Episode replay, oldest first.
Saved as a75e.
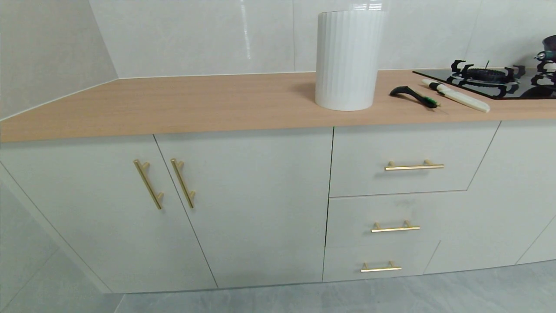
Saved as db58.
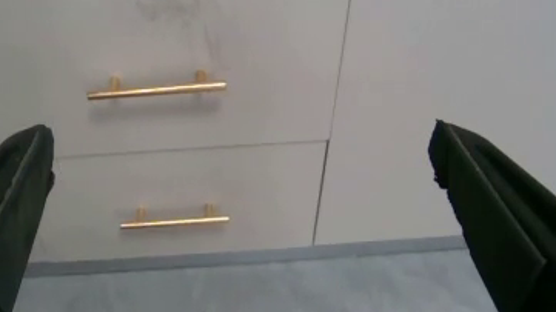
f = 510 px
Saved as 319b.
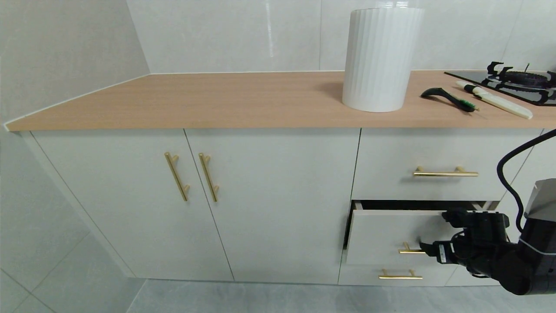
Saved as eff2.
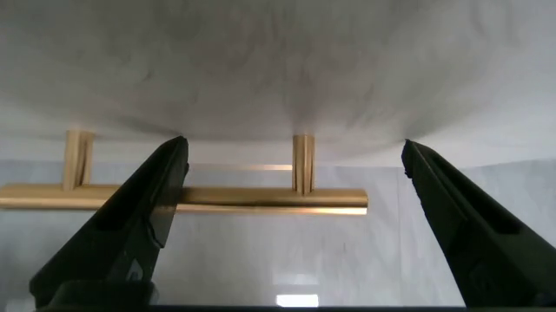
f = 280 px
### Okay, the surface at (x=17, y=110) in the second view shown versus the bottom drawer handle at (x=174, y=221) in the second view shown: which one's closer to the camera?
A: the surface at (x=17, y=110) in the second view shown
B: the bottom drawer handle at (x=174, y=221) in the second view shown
A

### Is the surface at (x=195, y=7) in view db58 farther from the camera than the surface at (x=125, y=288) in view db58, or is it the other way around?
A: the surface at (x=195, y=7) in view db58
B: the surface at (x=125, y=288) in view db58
B

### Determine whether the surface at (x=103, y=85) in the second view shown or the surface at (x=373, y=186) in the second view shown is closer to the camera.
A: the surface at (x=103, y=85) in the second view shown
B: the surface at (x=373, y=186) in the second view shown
A

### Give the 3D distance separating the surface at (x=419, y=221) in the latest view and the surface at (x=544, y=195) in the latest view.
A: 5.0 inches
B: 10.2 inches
B

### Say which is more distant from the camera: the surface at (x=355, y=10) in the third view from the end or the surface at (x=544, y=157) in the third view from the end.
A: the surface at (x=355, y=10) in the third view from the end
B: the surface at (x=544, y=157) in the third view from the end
B

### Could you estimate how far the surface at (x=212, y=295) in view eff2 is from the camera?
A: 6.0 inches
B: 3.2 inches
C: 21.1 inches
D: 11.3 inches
C

